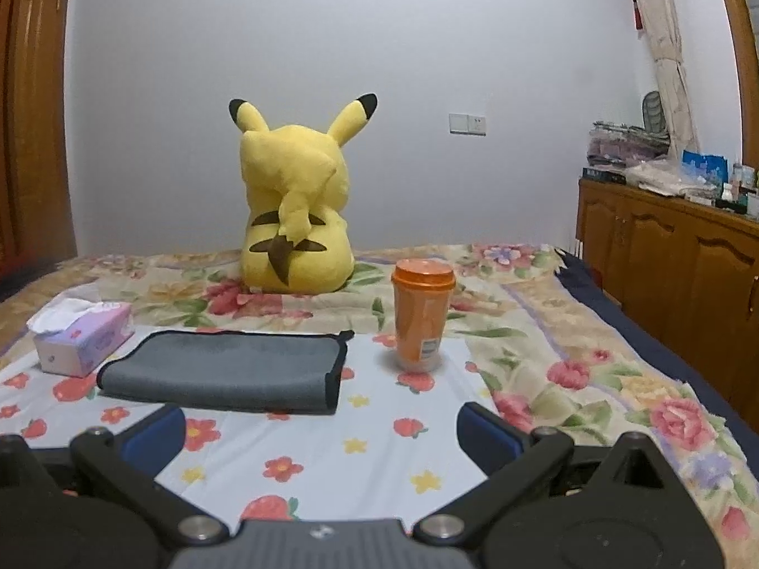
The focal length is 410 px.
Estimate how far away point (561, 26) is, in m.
1.35
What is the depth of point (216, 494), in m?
0.32
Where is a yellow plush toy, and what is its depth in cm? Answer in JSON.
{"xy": [294, 175], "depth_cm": 74.4}
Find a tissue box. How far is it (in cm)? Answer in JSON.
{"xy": [75, 350], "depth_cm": 47.5}
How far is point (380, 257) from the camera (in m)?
1.05
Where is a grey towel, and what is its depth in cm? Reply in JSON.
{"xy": [214, 370], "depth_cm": 49.8}
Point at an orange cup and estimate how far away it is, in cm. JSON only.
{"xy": [421, 283], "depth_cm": 47.2}
